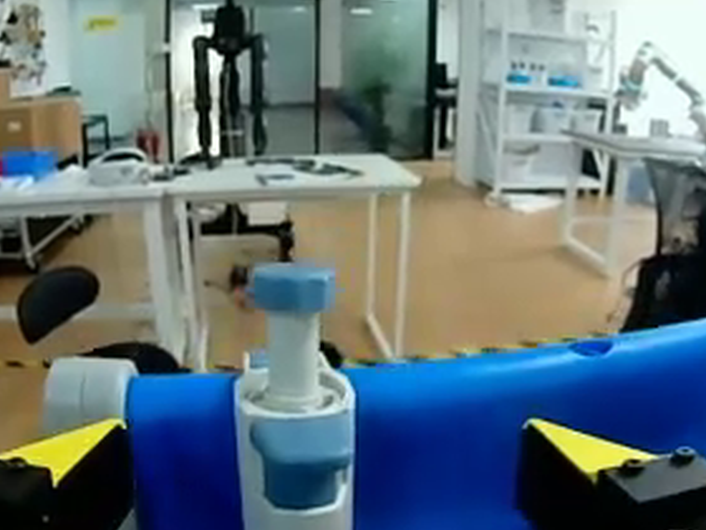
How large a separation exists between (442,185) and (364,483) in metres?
4.750

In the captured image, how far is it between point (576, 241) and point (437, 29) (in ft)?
10.921

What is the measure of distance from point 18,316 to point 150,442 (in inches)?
48.25

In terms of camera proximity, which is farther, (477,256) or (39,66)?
(39,66)

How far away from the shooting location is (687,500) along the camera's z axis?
0.067 meters

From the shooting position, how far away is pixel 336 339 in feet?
7.376

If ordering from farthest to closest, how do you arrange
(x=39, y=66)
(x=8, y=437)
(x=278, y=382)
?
1. (x=39, y=66)
2. (x=8, y=437)
3. (x=278, y=382)

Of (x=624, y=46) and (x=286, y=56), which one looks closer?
(x=624, y=46)

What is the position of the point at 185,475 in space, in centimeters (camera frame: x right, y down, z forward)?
(-4.2, 5.4, 12.5)

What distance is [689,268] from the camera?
1161 mm

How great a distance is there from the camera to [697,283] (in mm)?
1122

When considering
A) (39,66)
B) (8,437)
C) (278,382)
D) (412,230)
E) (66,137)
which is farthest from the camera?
(39,66)

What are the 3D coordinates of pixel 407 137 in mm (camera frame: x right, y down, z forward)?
(615, -1414, 5855)

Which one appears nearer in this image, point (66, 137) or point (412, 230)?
point (66, 137)

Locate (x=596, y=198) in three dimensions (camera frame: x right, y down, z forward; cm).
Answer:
(217.9, -56.8, 441.9)

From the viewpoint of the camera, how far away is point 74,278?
1.304 meters

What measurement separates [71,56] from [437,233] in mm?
4329

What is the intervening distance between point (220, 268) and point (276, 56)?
10.667 ft

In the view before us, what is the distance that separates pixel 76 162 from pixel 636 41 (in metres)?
4.959

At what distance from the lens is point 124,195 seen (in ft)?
4.896

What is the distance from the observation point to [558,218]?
152.71 inches

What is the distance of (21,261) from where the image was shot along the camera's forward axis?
2.692 m

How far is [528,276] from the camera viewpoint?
2.853 metres
